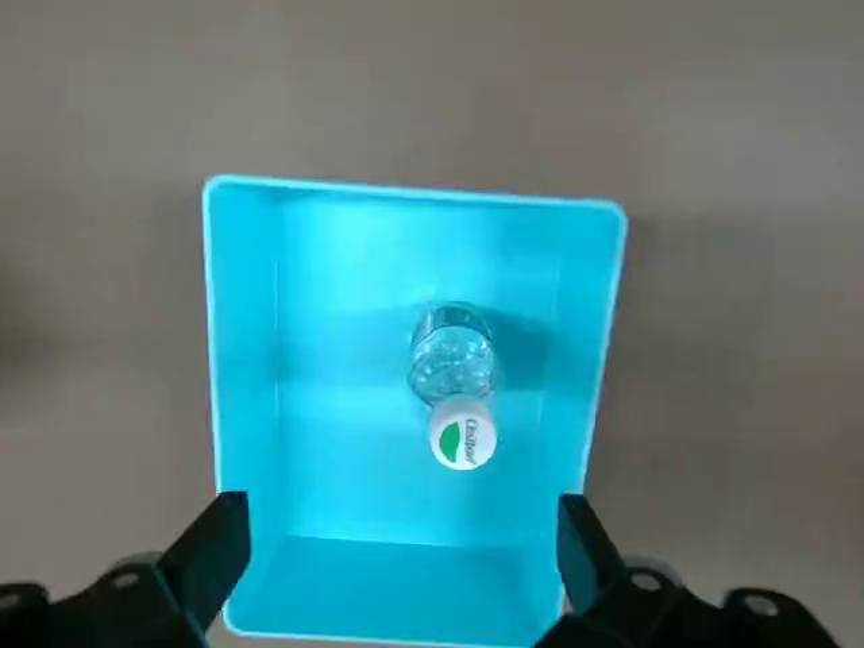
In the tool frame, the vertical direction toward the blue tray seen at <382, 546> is down.
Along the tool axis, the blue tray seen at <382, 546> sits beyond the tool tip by 28.9 cm.
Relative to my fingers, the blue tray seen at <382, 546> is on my left.
